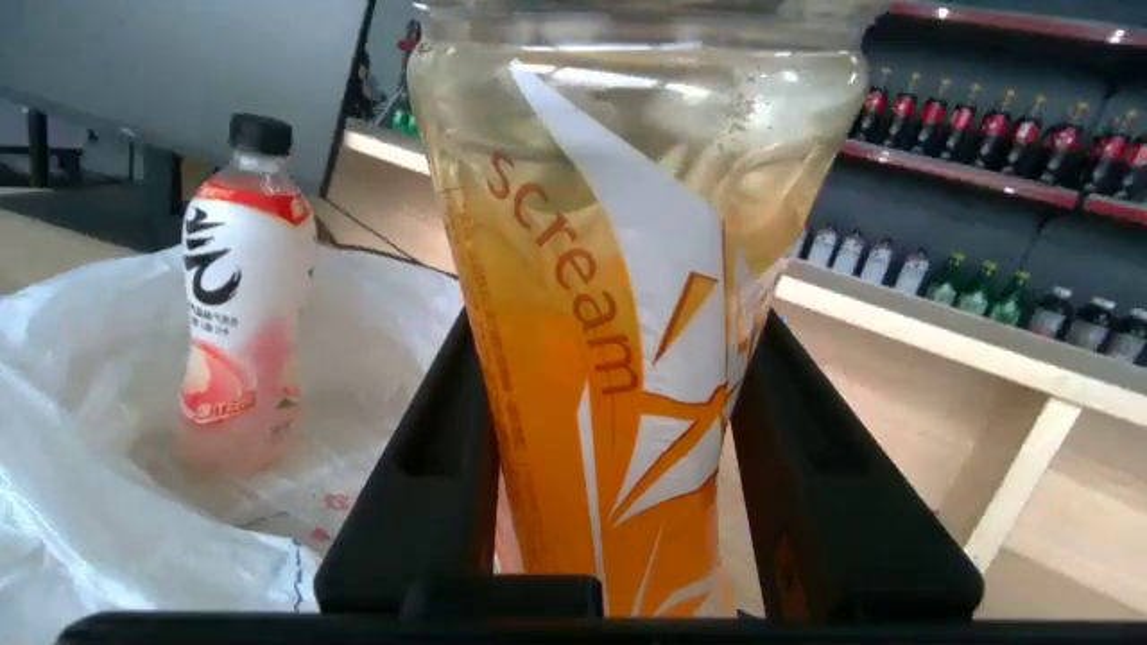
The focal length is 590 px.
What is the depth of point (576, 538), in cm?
9.6
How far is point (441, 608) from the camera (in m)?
0.061
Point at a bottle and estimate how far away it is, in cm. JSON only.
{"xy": [248, 221], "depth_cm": 30.6}
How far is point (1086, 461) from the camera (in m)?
0.452
